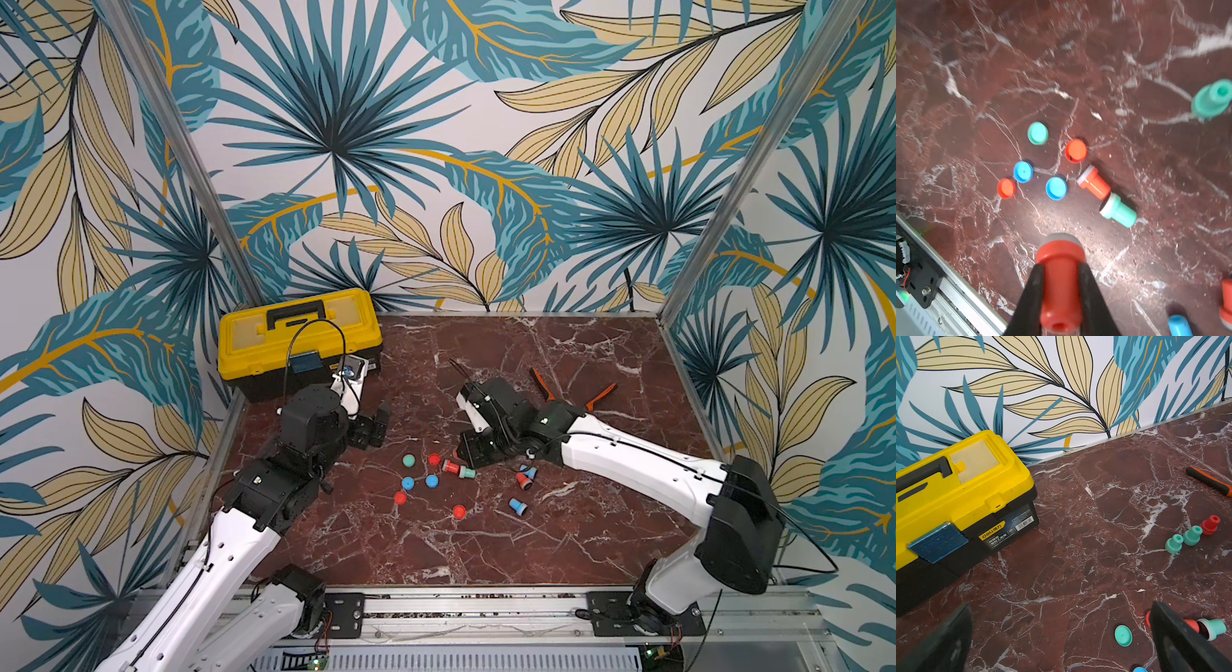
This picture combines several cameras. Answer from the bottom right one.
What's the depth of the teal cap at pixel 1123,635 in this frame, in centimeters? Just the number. 30.6
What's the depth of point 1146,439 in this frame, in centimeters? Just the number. 58.9
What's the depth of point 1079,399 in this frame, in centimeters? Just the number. 53.3
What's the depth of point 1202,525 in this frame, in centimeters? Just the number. 38.9
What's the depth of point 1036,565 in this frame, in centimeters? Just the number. 39.5
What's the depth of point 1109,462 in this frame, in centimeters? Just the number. 54.9
